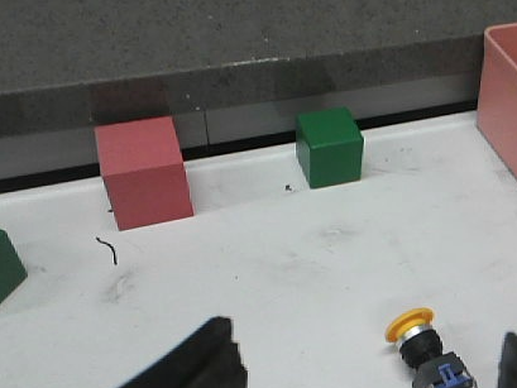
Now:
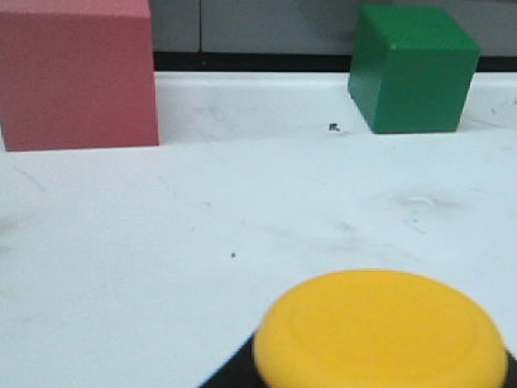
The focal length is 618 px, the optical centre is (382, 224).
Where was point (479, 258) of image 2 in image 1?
[361, 264]
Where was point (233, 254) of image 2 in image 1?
[236, 277]
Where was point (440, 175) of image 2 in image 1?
[347, 213]
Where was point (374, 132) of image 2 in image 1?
[311, 187]
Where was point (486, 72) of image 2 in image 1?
[387, 126]
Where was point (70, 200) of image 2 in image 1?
[156, 255]
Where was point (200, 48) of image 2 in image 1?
[208, 143]
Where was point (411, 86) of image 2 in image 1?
[327, 164]
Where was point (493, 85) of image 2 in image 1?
[390, 137]
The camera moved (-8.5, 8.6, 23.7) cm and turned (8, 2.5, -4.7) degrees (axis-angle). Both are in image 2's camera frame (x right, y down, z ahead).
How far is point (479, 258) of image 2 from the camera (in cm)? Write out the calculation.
Match in image 1: (361, 264)
Lens distortion: small
Corrected for the turn = (361, 264) rotated by (-8, -2.5, 4.7) degrees = (326, 349)
Parallax in x = 326 - 479 = -153 px
Pixels from centre = 326 - 382 = -56 px
Depth = (focal length * move right - pixels from centre * move ahead) / parallax = (618 * (-8.5) - (-56) * 23.7) / (-153) = (-5253 - (-1327.2)) / (-153) = -3925.8 / (-153) = 25.7 cm
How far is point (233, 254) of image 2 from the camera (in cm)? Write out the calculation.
Match in image 1: (236, 277)
Lens distortion: small
Corrected for the turn = (236, 277) rotated by (-8, -2.5, 4.7) degrees = (196, 353)
Parallax in y = 353 - 254 = 99 px
Pixels from centre = 353 - 224 = 129 px
Depth = (focal length * move down - pixels from centre * move ahead) / parallax = (618 * 8.6 - 129 * 23.7) / 99 = (5314.8 - 3057.3) / 99 = 2257.5 / 99 = 22.8 cm
